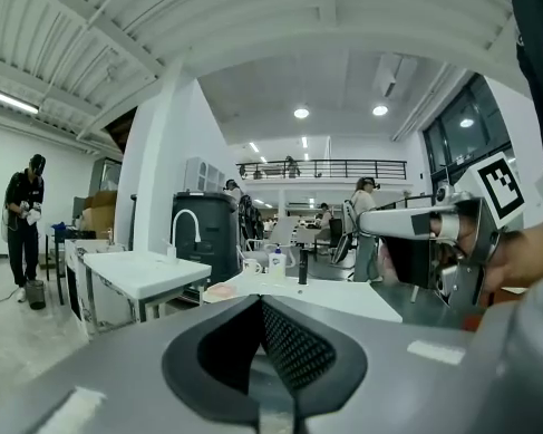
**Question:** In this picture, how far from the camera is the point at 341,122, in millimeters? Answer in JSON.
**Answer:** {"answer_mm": 5769}

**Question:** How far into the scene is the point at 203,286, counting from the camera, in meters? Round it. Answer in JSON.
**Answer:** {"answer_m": 0.86}

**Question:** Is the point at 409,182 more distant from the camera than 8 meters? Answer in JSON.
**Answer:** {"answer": false}

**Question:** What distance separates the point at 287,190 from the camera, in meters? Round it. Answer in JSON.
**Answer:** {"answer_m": 6.36}

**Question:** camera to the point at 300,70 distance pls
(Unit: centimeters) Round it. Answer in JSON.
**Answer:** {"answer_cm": 403}

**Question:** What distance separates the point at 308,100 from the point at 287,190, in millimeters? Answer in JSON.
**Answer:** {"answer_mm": 3345}

